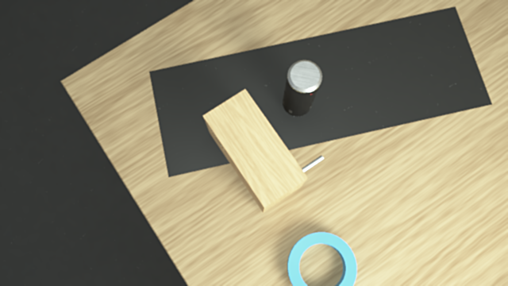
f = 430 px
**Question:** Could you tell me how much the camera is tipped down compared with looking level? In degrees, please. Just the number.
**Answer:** 77

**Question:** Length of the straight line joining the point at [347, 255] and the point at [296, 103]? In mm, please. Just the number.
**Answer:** 261

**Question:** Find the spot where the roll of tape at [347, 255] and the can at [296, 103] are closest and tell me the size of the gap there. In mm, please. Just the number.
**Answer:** 207

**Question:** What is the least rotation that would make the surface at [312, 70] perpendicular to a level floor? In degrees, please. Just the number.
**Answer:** 89

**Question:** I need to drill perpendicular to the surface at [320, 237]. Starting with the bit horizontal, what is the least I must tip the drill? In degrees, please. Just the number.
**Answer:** 90

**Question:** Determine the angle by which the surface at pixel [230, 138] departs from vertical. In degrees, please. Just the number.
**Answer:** 90

